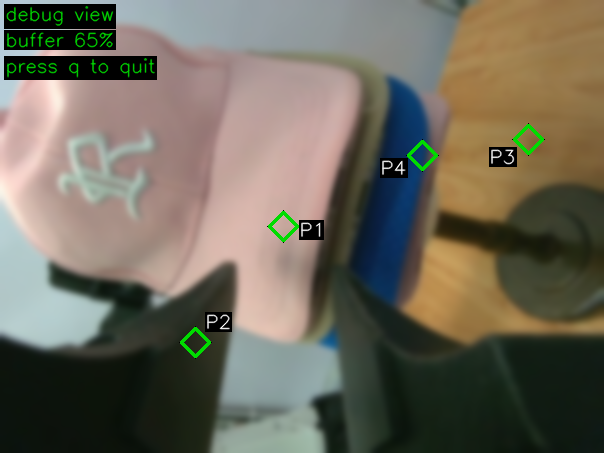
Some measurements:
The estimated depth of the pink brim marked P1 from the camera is sixteen centimetres.
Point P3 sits forty-nine centimetres from the camera.
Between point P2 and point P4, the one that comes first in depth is point P2.
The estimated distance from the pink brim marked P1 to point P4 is seven centimetres.
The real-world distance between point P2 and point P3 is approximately fifty-four centimetres.
